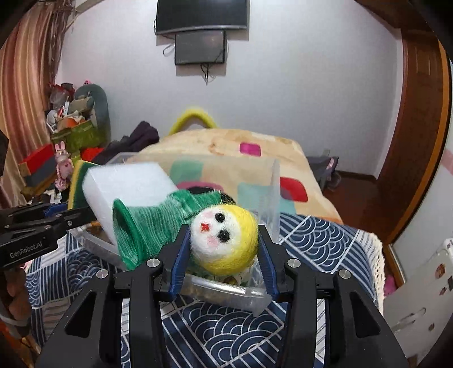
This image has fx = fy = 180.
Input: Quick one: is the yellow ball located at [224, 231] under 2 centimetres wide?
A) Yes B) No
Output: B
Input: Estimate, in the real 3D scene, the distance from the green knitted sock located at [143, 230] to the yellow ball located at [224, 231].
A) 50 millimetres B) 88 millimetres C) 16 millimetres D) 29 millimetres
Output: A
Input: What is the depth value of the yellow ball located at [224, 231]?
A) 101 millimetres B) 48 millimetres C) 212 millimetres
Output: A
